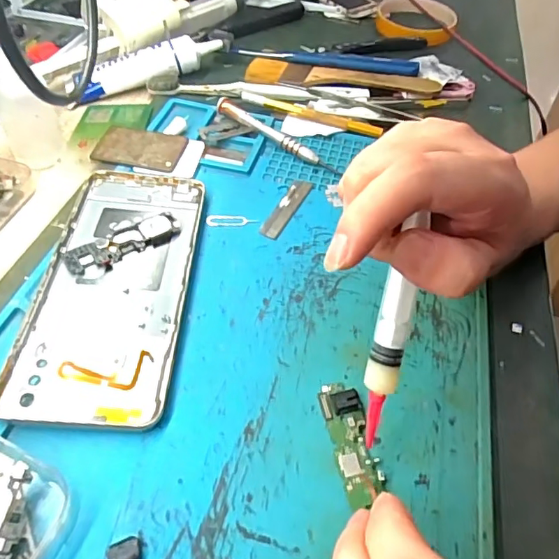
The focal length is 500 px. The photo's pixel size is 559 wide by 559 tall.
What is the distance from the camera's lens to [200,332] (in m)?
0.267

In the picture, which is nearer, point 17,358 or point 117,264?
point 17,358

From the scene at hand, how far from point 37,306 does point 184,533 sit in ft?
0.430

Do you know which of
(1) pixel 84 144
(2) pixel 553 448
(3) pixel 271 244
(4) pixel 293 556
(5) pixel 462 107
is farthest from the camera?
(5) pixel 462 107

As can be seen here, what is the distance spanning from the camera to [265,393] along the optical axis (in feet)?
0.817

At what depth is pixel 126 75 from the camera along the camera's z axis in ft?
1.310

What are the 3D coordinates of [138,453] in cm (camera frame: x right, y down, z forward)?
(-6.1, 7.4, 23.0)

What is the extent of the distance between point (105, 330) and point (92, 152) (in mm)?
146

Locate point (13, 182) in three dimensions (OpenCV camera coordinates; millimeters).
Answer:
(-180, -67, 334)

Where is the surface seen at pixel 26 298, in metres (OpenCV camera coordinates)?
(-0.135, 0.008, 0.273)

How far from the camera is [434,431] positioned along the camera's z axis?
0.789 ft

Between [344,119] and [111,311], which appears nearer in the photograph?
[111,311]

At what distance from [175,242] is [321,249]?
0.289 feet

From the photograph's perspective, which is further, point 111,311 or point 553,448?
point 111,311

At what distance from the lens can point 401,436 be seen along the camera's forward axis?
0.238 metres

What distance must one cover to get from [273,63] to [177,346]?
276 millimetres

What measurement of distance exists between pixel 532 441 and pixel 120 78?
1.252ft

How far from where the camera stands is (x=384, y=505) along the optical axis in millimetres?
180

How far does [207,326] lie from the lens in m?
0.270

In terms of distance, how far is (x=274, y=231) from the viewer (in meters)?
0.311

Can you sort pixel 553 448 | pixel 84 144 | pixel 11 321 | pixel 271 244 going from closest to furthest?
pixel 553 448, pixel 11 321, pixel 271 244, pixel 84 144

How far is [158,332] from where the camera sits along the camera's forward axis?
0.265 meters

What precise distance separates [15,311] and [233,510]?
15.1 centimetres
